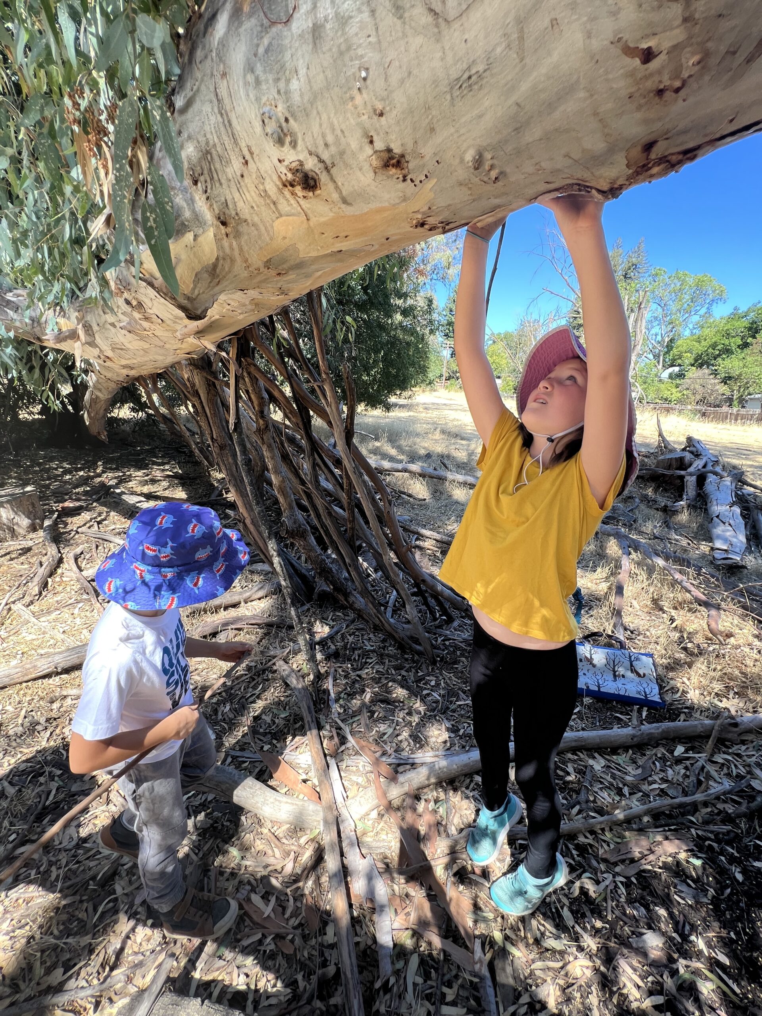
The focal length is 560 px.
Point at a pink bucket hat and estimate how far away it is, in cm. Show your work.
Position in the image: (557, 356)
Opposite edges: (534, 343), (636, 472)
Size in pixels = √((636 − 534)² + (472 − 343)²) = 164 px
Real size ≈ 31.1 cm
Depth = focal length × real size ÷ size in pixels = 560 × 31.1 ÷ 164 = 106.2 cm
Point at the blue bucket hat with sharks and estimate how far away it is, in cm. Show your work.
Position in the image: (173, 558)
Opposite edges: (95, 582), (242, 539)
Size in pixels = √((242 − 95)² + (582 − 539)²) = 153 px
Real size ≈ 29.6 cm
Depth = focal length × real size ÷ size in pixels = 560 × 29.6 ÷ 153 = 108.3 cm
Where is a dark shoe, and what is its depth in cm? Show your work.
Position in the image: (198, 915)
Opposite edges: (151, 916), (237, 911)
Size in pixels = √((237 − 151)² + (916 − 911)²) = 86 px
Real size ≈ 18.3 cm
Depth = focal length × real size ÷ size in pixels = 560 × 18.3 ÷ 86 = 119.2 cm
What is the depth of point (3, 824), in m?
1.437
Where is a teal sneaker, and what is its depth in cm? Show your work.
Position in the image: (526, 888)
Opposite edges: (493, 901), (568, 872)
Size in pixels = √((568 − 493)² + (901 − 872)²) = 80 px
Real size ≈ 17.3 cm
Depth = focal length × real size ÷ size in pixels = 560 × 17.3 ÷ 80 = 121.1 cm
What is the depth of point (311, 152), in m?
0.699
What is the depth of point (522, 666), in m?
1.067
